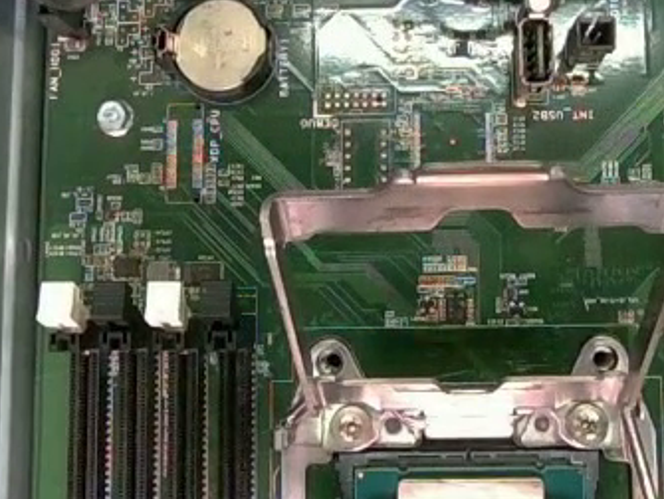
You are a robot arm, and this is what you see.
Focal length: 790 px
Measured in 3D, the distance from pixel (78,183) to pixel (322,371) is 7 centimeters.
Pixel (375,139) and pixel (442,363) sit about 5 centimeters from each other.
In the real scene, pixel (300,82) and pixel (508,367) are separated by 7 centimeters, point to point.
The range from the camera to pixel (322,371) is 16 centimeters.
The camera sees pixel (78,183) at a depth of 17 centimeters.
